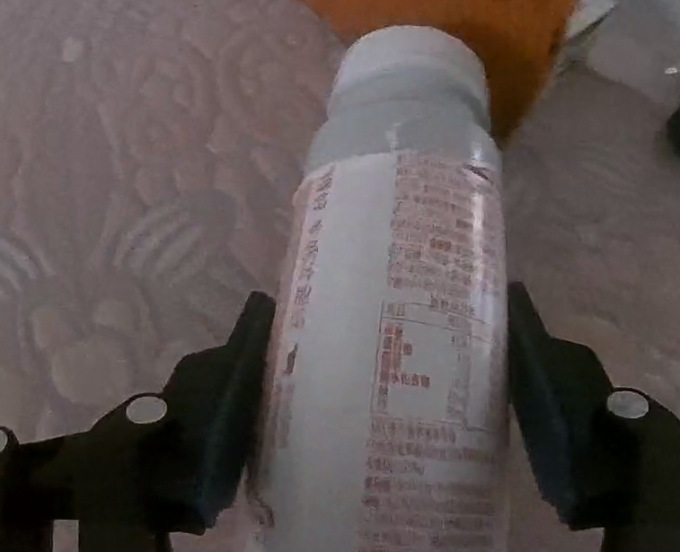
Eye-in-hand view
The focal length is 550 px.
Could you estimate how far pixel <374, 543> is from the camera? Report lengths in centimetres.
about 7.6cm
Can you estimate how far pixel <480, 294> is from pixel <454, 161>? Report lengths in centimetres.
about 2.7cm
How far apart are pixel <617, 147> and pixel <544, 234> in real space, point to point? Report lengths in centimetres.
about 5.3cm
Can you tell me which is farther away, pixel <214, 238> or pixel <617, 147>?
pixel <617, 147>
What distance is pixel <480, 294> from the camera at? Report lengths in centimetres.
about 9.6cm
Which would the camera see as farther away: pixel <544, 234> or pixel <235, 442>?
pixel <544, 234>
